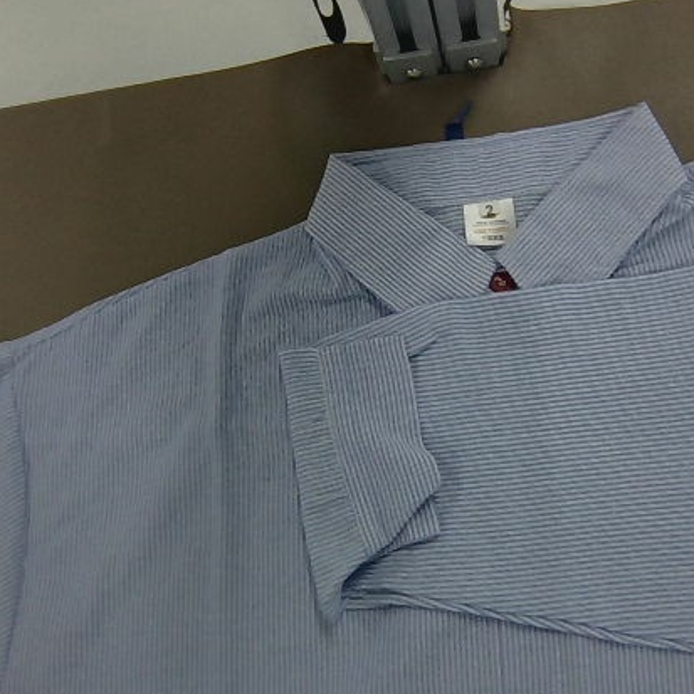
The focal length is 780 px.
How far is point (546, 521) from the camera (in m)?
0.359
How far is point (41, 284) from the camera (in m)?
0.435
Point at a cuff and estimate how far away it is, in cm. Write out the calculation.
Location: (365, 464)
Edge pixels: (299, 488), (436, 467)
Apparent span = √((436 - 299)² + (488 - 467)²) = 139 px
Physical span ≈ 6.7 cm
Depth = focal length × physical span / apparent span = 780 × 6.7 / 139 = 37.6 cm
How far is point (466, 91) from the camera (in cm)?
41.7
